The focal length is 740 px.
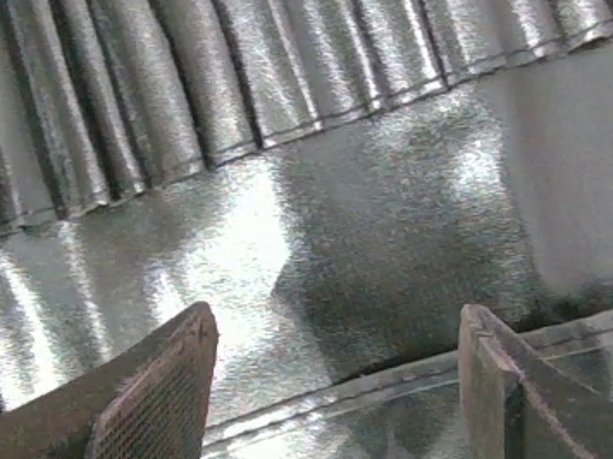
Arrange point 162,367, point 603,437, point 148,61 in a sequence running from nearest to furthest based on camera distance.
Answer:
1. point 603,437
2. point 162,367
3. point 148,61

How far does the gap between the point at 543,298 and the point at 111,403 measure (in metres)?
0.11

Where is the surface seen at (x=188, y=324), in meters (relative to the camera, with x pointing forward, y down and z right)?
(0.130, 0.016, -0.020)

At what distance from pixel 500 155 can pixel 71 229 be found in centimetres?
10.8

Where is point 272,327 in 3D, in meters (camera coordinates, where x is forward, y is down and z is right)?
(0.180, 0.024, -0.008)

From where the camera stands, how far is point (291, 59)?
0.585ft

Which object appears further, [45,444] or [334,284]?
[334,284]

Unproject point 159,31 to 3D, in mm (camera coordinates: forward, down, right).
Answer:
(185, -49, -36)

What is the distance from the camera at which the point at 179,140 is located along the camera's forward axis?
0.18 metres

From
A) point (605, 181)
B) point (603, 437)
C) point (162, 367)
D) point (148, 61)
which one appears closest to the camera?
point (603, 437)

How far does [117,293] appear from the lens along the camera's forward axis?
18.9 cm

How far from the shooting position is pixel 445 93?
17.1 cm

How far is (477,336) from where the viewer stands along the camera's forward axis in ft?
0.39

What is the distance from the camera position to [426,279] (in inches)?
6.75

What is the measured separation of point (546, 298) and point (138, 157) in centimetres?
10.4

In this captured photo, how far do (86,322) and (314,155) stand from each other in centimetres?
7.1

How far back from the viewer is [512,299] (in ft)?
0.55

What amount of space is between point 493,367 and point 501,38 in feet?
0.30

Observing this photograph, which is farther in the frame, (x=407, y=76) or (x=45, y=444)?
(x=407, y=76)

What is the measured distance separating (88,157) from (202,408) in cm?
8.7

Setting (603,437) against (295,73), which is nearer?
(603,437)

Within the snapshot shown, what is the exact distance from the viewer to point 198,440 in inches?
4.84

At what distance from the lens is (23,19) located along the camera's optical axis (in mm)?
192
